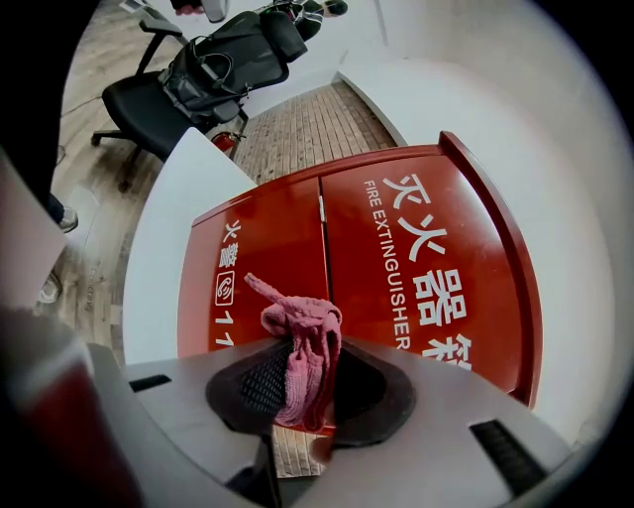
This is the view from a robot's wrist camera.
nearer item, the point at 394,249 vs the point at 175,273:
The point at 394,249
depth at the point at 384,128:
0.77m
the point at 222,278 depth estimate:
0.19m
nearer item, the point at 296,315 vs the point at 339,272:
The point at 296,315
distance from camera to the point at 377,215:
0.15m
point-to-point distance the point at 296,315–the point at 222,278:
0.16m
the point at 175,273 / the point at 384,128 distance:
1.32m
